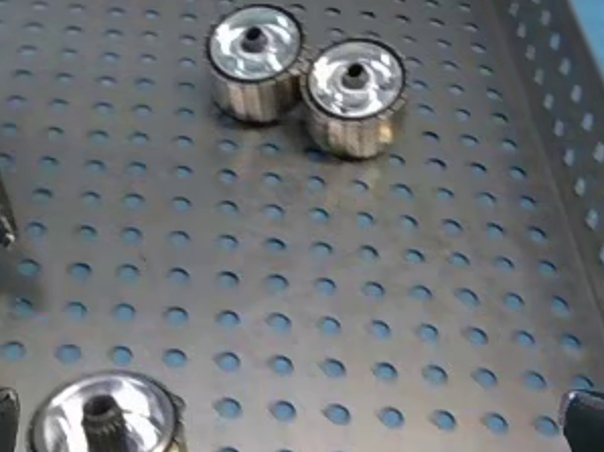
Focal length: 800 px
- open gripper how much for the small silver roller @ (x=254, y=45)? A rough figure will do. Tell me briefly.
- Around 3 cm, I'd say.
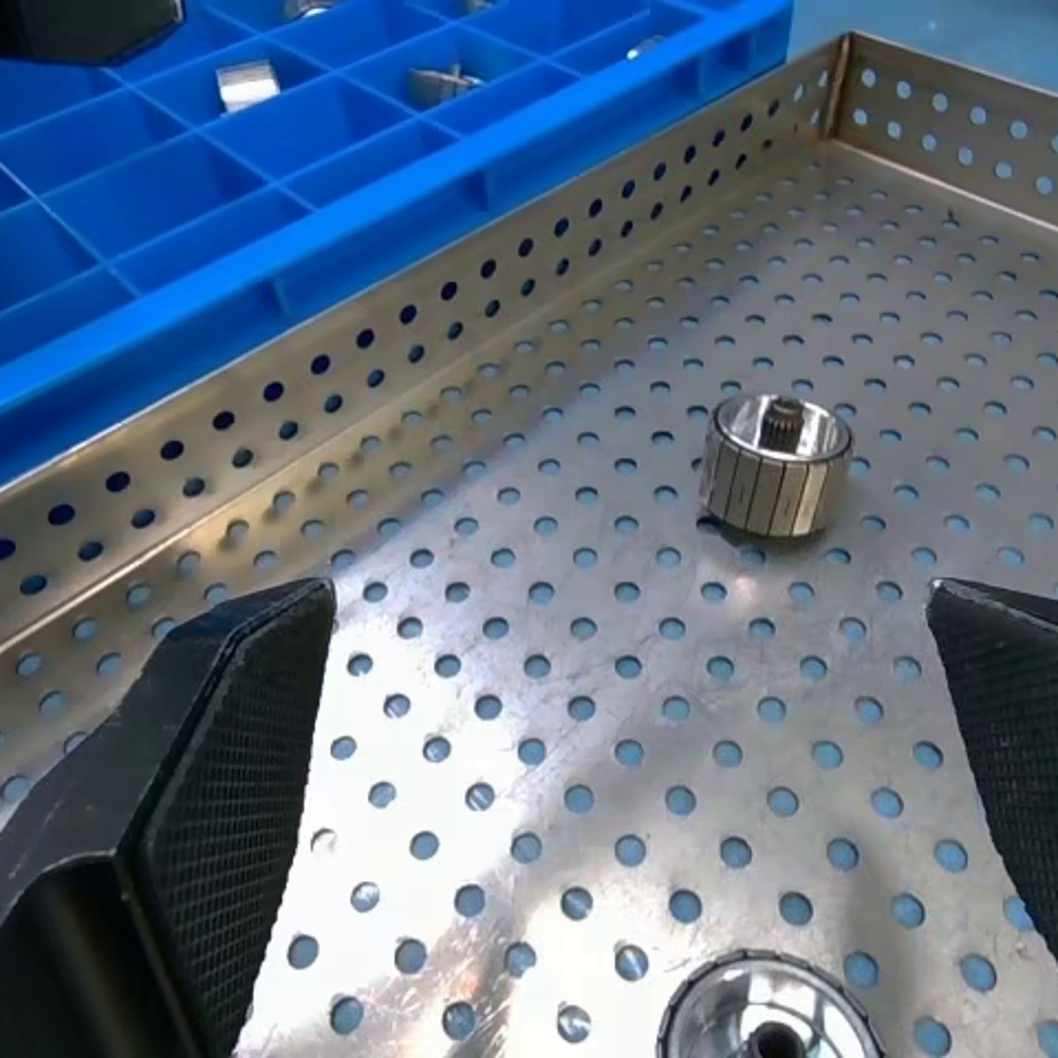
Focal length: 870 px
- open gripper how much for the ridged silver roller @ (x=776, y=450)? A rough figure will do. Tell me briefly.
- Around 3 cm, I'd say.
